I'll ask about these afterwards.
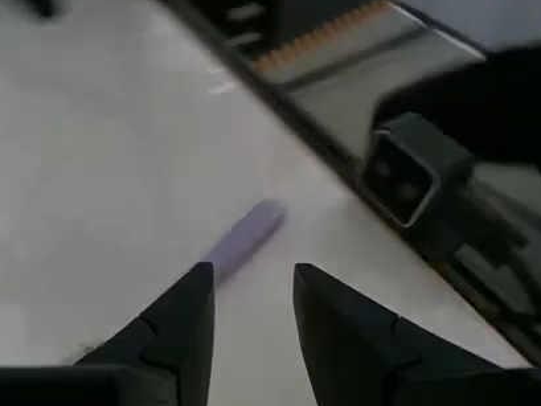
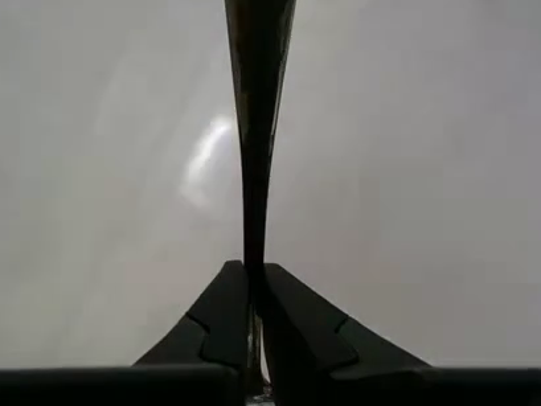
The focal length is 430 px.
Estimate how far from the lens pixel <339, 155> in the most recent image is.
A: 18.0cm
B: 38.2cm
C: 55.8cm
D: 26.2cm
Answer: D
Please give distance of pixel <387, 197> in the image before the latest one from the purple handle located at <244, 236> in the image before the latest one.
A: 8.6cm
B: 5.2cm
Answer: A
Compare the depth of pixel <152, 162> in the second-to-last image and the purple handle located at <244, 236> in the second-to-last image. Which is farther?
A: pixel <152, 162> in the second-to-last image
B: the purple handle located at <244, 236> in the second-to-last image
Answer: A
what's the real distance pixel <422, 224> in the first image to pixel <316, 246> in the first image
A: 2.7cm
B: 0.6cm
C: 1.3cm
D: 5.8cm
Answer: D
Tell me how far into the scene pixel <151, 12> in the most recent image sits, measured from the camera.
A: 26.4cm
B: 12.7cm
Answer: A
